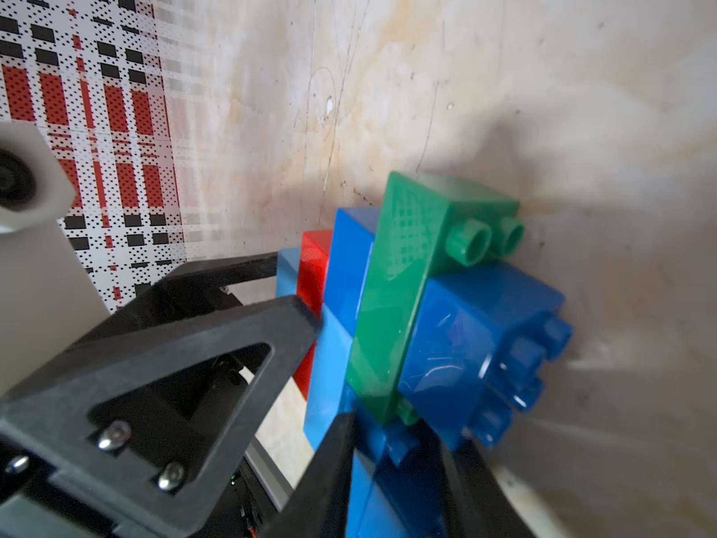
(1) up or down, end-effector frame, gripper line to the green strip located at x=407, y=288, how far
Measure in cm. Answer in a sentence.
Solution: It's 5.2 cm up.
(2) how far is the green strip located at x=407, y=288 off the gripper centerline, left or right? Measure in cm. Tell me briefly.
Solution: 0.3 cm to the right.
